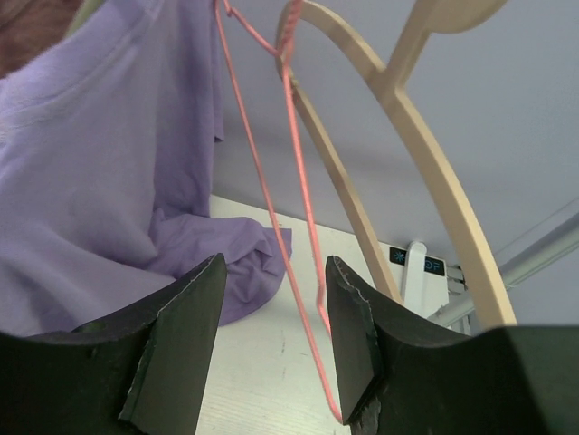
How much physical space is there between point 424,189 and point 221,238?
0.33 m

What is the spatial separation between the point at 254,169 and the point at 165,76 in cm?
24.3

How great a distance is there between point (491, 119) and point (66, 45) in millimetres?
445

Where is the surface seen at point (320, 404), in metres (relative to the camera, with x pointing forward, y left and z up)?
(0.489, -0.043, -0.252)

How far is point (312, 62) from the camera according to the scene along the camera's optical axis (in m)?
0.42

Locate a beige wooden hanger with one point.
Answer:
(434, 172)

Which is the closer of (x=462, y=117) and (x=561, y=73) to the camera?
(x=561, y=73)

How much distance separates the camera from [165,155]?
1.513 feet

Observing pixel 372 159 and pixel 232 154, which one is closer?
pixel 372 159

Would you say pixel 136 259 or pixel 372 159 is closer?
pixel 136 259

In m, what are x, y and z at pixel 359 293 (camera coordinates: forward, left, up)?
(0.100, -0.020, -0.020)

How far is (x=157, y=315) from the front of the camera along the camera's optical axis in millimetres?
82

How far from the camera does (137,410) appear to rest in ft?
0.22

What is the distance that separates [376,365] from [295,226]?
1.879ft

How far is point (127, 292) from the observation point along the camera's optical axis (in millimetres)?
275

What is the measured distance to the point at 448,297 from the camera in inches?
25.54

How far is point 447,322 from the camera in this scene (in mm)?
443

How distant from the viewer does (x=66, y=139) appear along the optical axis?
17.5 centimetres
